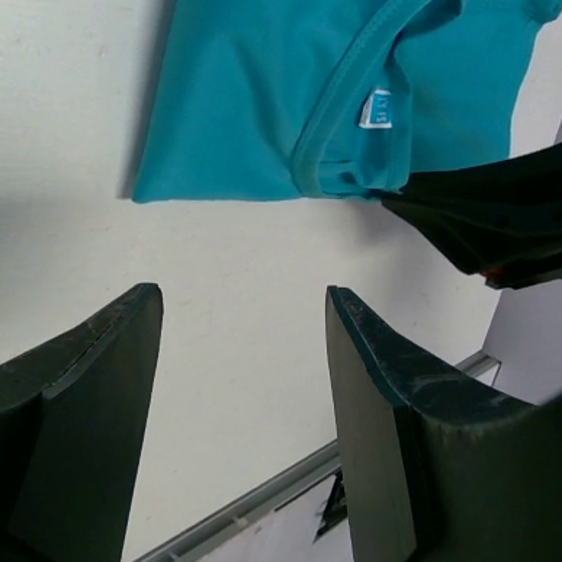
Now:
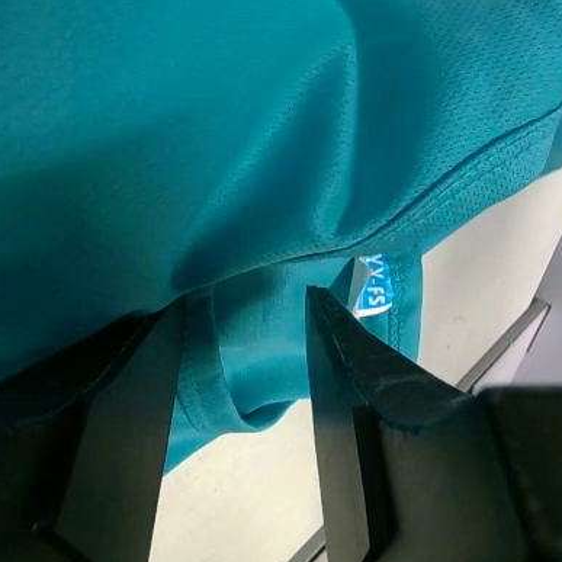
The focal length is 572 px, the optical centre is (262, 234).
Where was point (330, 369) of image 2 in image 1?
on the gripper
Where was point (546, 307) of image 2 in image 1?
[498, 363]
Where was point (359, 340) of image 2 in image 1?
on the gripper
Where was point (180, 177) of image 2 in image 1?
out of view
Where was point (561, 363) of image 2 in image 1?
hidden
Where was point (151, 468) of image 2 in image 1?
on the gripper
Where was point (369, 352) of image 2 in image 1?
on the gripper
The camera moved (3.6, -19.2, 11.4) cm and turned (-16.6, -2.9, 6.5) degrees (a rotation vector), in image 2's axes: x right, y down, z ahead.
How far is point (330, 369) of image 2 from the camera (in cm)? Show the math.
In image 1: it moves with the camera, so can't triangulate
Estimated depth ≈ 9.6 cm
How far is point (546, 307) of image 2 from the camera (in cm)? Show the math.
In image 1: (498, 363)
Lens distortion: small
With the camera's turn undone = (498, 363) rotated by (16.6, 2.9, -6.5) degrees = (532, 167)
Parallax in y = 167 - 307 = -140 px
Pixels from centre = 167 - 234 = -67 px
Depth = (focal length × move down - pixels from centre × move ahead) / parallax = (572 × (-19.2) - (-67) × 11.4) / (-140) = (-10982.4 - (-763.8)) / (-140) = -10218.6 / (-140) = 73.0 cm
